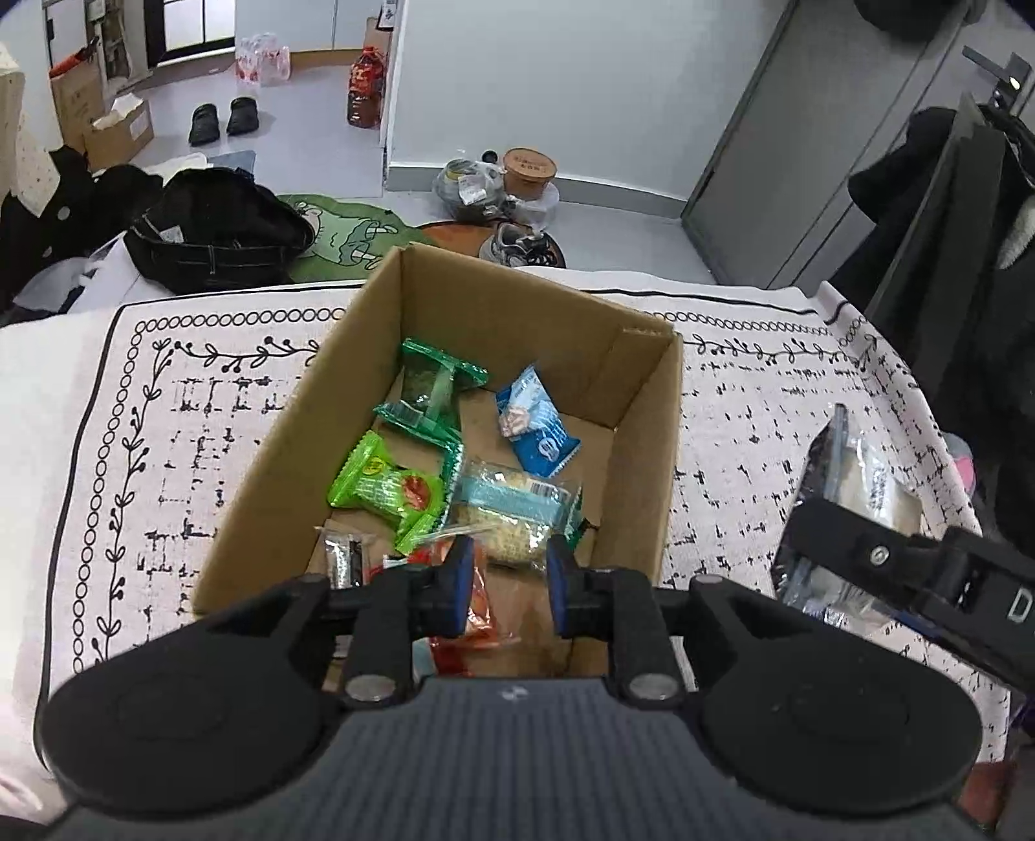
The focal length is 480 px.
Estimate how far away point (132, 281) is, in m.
0.667
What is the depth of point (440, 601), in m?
0.096
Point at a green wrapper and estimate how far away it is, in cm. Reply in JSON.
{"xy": [407, 497], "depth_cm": 23.8}
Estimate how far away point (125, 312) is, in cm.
27.7
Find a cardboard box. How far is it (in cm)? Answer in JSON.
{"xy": [609, 363], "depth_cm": 25.8}
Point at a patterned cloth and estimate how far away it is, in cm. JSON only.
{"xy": [195, 378], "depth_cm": 26.9}
